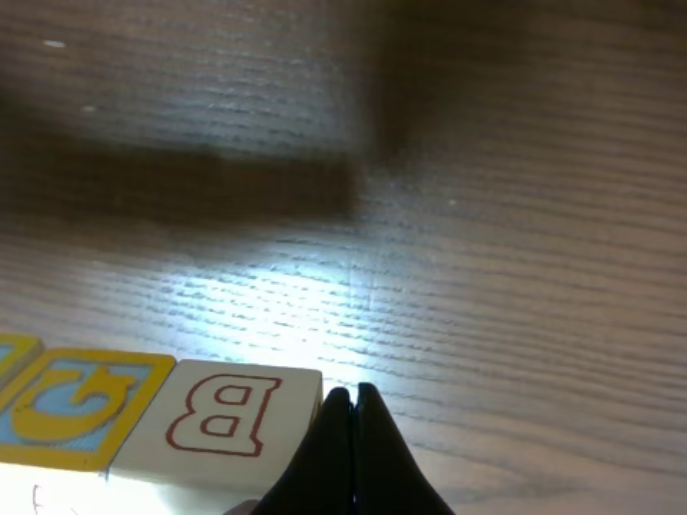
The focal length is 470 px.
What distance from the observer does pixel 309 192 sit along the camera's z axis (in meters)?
0.135

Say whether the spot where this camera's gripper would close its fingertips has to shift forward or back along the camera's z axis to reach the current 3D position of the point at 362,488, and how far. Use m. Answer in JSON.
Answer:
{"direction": "back", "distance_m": 0.036}

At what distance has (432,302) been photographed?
0.148m

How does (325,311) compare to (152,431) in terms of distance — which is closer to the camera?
(152,431)

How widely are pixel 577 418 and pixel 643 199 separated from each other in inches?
3.13

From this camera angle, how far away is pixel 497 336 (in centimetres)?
15.1

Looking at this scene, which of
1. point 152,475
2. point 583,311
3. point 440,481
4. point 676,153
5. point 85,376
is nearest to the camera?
point 152,475

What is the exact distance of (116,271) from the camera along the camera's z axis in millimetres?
150

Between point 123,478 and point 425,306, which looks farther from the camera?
point 425,306

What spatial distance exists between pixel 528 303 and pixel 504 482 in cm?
7.8

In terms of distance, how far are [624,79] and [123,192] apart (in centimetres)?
14.2

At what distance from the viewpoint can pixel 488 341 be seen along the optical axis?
0.152 metres

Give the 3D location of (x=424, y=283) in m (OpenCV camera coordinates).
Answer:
(0.025, 0.008, 0.145)

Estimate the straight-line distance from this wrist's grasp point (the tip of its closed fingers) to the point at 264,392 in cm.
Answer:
1.8

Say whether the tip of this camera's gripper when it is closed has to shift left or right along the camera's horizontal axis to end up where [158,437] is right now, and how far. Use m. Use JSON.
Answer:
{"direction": "left", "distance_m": 0.035}

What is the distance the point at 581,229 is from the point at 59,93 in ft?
0.504

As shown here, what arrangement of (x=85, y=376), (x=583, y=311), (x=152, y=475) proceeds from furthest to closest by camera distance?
(x=583, y=311) > (x=85, y=376) > (x=152, y=475)

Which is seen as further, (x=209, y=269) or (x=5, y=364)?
(x=209, y=269)

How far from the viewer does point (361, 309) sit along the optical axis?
0.492ft

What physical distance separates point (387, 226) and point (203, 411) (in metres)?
0.073

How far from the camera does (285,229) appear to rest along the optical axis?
0.461 feet

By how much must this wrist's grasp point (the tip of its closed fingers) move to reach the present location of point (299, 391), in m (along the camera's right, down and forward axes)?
(-0.009, -0.006, 0.005)

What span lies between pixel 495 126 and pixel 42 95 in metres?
0.126

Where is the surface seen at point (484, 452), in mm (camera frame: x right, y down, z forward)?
(52, 72, 171)

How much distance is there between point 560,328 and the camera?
5.86 inches

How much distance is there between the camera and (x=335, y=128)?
128mm

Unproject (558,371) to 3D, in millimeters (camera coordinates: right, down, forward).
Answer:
(72, 38, 155)
